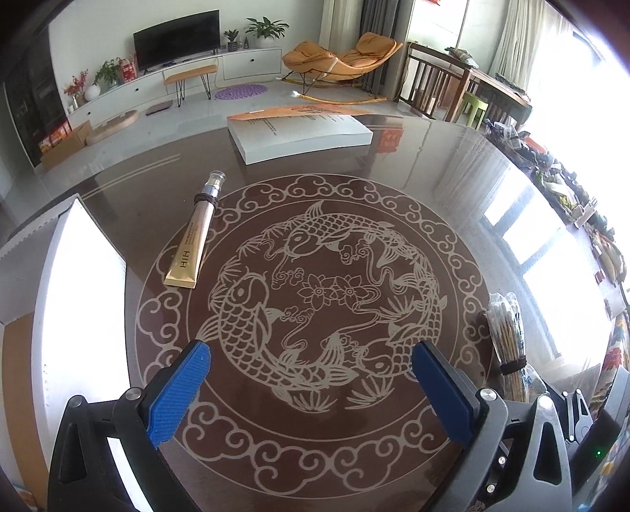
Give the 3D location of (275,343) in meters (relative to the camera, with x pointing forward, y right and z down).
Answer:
(0.187, -0.026, 0.056)

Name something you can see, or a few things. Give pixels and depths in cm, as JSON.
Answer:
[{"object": "fish medallion", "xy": [311, 283], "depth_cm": 21.7}]

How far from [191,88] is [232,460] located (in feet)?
9.093

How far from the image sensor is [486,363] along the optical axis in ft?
0.602

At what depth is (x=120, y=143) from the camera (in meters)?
1.368

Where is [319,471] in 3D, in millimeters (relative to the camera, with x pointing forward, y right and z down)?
(136, 8, 147)

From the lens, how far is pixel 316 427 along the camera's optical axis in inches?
6.09

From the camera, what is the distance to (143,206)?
0.255 meters

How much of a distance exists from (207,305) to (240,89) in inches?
98.75

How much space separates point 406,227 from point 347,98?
2114 millimetres

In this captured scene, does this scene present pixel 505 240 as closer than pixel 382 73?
Yes

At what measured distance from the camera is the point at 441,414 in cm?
7.2

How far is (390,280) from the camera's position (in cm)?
22.5

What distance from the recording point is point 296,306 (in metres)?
0.205

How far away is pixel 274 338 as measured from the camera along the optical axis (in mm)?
189

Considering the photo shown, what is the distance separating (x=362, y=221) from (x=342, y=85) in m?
2.553

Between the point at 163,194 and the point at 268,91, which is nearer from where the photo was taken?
the point at 163,194

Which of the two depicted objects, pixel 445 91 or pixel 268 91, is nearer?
pixel 445 91
